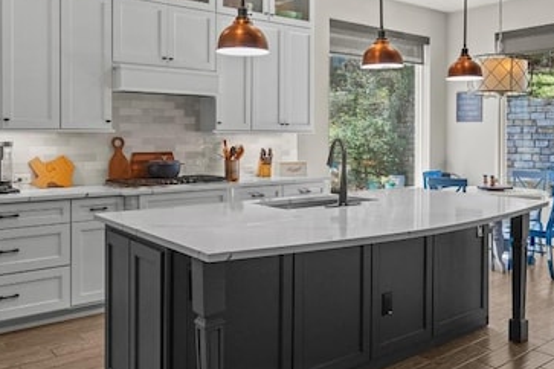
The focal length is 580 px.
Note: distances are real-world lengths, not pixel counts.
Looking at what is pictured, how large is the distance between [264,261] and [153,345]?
1.88 feet

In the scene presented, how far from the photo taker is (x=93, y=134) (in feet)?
15.5

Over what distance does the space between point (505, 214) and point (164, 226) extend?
5.63 ft

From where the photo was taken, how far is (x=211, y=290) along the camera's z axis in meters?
2.28

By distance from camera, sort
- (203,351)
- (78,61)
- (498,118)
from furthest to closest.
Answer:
(498,118) → (78,61) → (203,351)

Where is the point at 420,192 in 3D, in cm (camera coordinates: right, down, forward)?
(100, 6, 395)

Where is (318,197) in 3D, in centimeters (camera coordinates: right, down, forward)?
(26, 8, 359)

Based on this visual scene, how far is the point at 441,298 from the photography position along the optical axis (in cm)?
351

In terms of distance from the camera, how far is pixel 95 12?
4.32 metres

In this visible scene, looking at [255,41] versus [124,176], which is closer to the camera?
[255,41]

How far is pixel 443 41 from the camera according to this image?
24.2 ft

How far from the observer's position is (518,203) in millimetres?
3314

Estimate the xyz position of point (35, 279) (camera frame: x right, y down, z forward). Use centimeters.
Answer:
(-157, 61, 405)

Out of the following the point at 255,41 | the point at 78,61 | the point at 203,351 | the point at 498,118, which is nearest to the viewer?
the point at 203,351

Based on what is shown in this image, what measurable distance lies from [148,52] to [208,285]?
9.24 ft

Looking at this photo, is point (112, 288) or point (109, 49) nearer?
point (112, 288)

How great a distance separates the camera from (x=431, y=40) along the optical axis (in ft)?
23.7

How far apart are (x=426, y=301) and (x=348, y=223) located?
3.53ft

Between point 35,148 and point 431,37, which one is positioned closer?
point 35,148

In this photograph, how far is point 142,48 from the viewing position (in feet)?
14.9

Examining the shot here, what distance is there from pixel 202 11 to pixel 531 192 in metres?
3.42

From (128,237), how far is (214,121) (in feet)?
8.26

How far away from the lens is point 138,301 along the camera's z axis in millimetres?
2637
